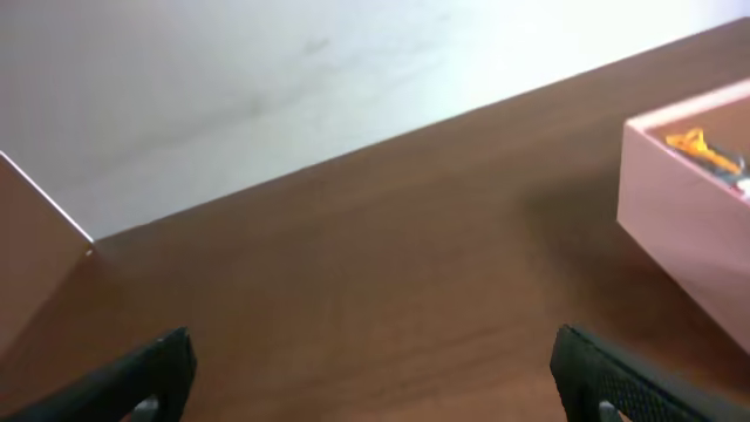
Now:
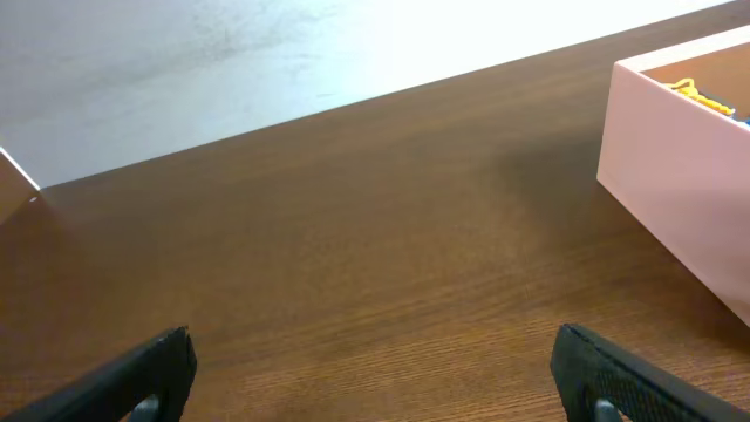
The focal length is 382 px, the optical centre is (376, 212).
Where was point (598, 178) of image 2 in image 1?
[618, 221]
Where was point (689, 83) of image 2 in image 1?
[698, 136]
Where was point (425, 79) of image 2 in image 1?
[443, 116]
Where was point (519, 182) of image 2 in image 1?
[541, 227]
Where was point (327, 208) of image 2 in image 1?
[360, 258]
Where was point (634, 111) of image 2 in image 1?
[646, 170]
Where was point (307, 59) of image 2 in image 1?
[330, 108]
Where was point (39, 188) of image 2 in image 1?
[92, 240]
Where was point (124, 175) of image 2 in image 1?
[167, 225]
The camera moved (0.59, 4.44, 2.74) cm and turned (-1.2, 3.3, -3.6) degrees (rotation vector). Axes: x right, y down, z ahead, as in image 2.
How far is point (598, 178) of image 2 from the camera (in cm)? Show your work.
In image 1: (618, 221)
Lens distortion: small
Without the rotation = (618, 221) rotated by (1.2, -3.3, 3.6) degrees = (587, 227)
Disparity in y = 227 - 178 = 49 px
Pixels from centre = 227 - 212 = 15 px
Depth = (focal length * move down - pixels from centre * move ahead) / disparity = (382 * 4.44 - 15 * 2.74) / 49 = (1696.08 - 41.1) / 49 = 1654.98 / 49 = 33.8 cm
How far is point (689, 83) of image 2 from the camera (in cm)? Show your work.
In image 1: (698, 136)
Lens distortion: small
Without the rotation = (698, 136) rotated by (1.2, -3.3, 3.6) degrees = (667, 150)
Disparity in y = 150 - 83 = 67 px
Pixels from centre = 150 - 212 = -62 px
Depth = (focal length * move down - pixels from centre * move ahead) / disparity = (382 * 4.44 - (-62) * 2.74) / 67 = (1696.08 - (-169.88)) / 67 = 1865.96 / 67 = 27.9 cm
